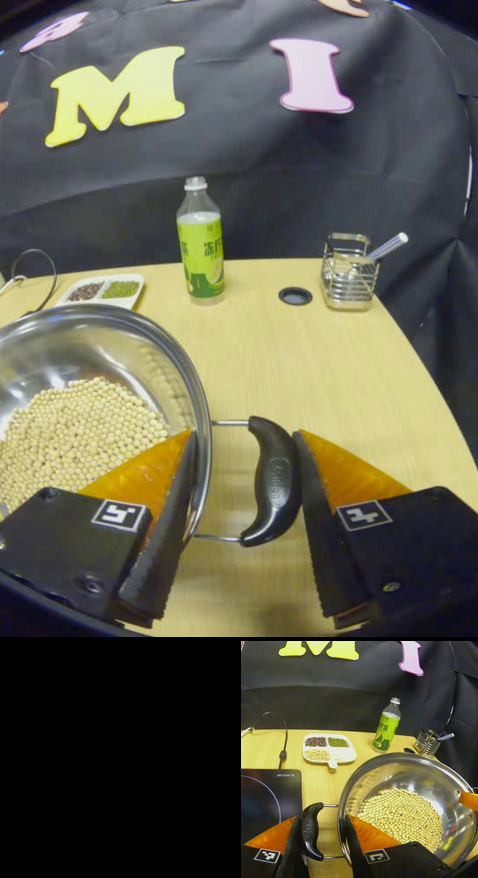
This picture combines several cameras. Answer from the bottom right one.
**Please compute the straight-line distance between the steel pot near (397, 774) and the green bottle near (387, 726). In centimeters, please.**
They're about 20.1 centimetres apart.

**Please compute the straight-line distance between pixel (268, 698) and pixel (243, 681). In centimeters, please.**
They're about 15.6 centimetres apart.

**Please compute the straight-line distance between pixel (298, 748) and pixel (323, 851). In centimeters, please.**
They're about 33.6 centimetres apart.

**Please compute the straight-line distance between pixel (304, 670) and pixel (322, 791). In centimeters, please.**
They're about 50.6 centimetres apart.

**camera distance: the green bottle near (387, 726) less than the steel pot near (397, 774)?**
Nope.

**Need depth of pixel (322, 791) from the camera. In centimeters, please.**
Maybe 28.4 centimetres.

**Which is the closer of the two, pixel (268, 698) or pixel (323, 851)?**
Pixel (323, 851) is closer.

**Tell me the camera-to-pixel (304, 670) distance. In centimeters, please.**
Somewhere near 41.1 centimetres.

